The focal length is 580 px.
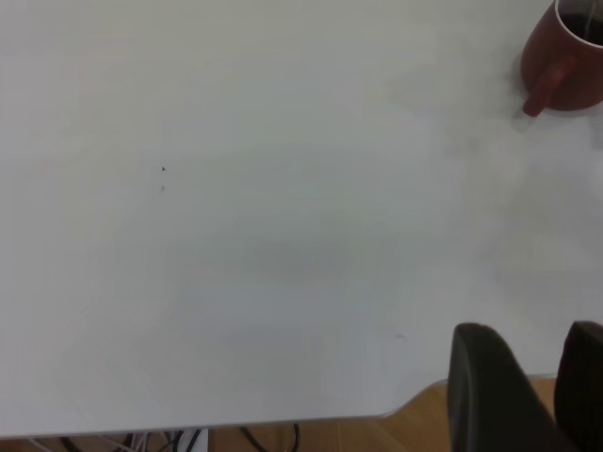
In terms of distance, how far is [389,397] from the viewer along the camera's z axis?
1.472 feet

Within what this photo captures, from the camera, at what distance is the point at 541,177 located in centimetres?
54.0

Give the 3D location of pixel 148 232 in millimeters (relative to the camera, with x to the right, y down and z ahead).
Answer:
(-141, -1, 511)

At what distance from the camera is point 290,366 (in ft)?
1.505

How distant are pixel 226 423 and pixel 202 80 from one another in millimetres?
338

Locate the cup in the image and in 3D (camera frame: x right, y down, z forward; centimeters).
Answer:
[564,66], at (22.5, -14.6, 51.1)

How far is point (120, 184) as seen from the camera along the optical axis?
0.533m

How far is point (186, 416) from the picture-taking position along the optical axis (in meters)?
0.442

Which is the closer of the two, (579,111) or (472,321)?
(472,321)

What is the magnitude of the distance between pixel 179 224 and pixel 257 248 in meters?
0.074

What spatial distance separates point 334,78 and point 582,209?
0.880 feet

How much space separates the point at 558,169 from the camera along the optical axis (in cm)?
54.4

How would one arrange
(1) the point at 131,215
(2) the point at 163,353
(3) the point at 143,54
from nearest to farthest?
1. (2) the point at 163,353
2. (1) the point at 131,215
3. (3) the point at 143,54

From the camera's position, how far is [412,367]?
1.506 feet

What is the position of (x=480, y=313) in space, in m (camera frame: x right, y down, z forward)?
(0.142, 0.067, 0.480)

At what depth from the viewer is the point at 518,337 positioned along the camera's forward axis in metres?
0.471

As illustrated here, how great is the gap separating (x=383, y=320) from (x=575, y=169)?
23.8 centimetres

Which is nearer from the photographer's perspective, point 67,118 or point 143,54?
point 67,118
